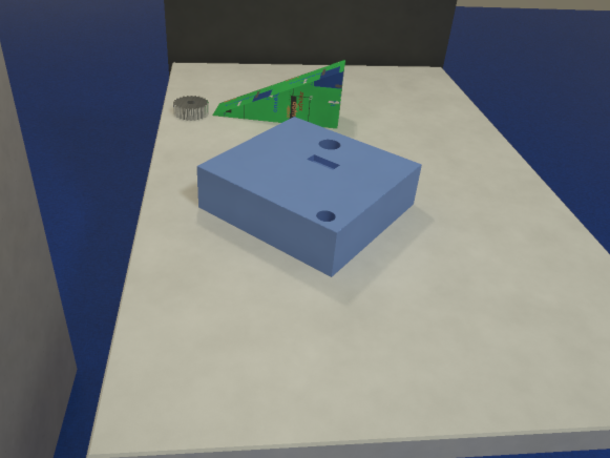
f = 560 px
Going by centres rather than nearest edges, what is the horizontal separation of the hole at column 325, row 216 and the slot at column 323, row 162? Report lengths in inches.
Around 4.4 inches.
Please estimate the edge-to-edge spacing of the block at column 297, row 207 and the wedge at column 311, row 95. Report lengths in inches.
Around 3.7 inches.
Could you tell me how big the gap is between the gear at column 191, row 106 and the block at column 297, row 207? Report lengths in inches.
Around 6.7 inches.
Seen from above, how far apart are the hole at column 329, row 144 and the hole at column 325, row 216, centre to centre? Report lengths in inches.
Around 6.2 inches.
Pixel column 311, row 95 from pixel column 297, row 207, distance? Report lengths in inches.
Around 12.4 inches.
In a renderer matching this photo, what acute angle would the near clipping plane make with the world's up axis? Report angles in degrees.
Around 36°.
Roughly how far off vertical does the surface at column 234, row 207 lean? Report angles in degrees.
Around 0°.
